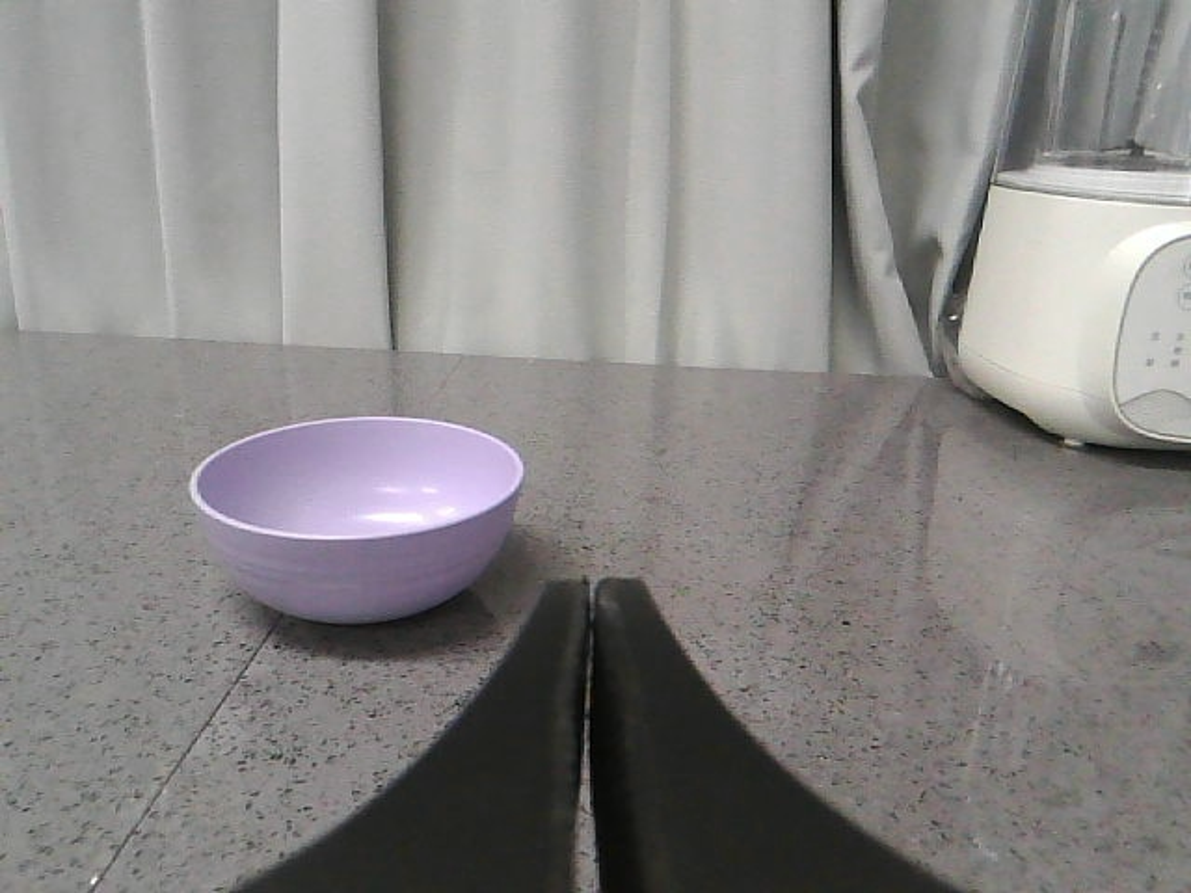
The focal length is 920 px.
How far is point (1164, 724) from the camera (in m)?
0.343
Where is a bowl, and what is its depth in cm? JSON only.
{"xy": [356, 516], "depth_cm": 43.8}
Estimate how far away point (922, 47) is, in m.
0.754
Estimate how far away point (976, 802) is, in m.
0.300
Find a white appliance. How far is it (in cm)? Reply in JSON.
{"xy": [1089, 307], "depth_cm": 58.7}
